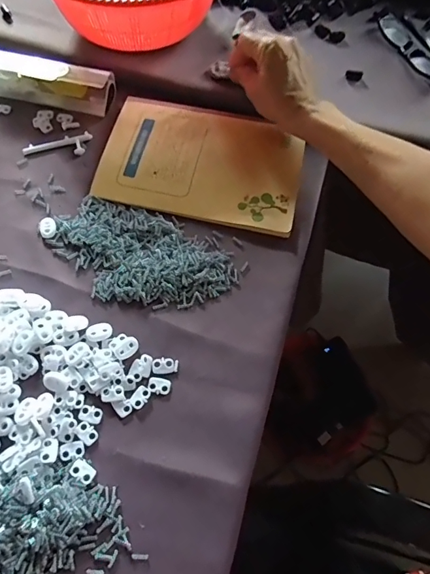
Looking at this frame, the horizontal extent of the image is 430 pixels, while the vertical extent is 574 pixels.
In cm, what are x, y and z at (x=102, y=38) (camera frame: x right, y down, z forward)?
(-13.3, -29.2, 49.7)

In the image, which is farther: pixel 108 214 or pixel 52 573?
pixel 108 214

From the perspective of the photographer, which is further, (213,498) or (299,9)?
(299,9)

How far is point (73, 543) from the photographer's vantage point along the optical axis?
0.970 feet

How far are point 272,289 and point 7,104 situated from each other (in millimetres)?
392

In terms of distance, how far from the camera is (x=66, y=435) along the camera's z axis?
0.329 m

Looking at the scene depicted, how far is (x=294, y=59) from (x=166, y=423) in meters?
0.367

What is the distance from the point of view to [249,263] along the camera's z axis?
0.414 meters

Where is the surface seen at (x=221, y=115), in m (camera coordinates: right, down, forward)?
(0.007, -0.192, 0.482)

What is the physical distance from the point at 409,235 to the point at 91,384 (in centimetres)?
29.2

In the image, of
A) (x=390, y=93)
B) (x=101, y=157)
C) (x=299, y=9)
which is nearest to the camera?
(x=101, y=157)

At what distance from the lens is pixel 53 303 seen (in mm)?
380

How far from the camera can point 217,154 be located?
1.519 feet

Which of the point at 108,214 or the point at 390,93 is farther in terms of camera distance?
the point at 390,93

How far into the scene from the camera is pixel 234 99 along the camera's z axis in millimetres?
488

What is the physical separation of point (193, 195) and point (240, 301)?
0.126m

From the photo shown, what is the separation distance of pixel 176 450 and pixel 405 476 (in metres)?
0.670

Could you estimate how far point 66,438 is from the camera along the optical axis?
328 millimetres

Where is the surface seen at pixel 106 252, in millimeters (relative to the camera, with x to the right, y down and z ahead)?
(-104, -33, 405)

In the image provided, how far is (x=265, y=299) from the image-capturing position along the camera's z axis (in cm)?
39.6

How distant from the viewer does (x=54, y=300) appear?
0.382m

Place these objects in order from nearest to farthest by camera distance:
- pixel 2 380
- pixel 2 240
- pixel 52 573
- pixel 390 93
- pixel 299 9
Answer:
1. pixel 52 573
2. pixel 2 380
3. pixel 2 240
4. pixel 390 93
5. pixel 299 9

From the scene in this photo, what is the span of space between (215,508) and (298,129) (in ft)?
1.164
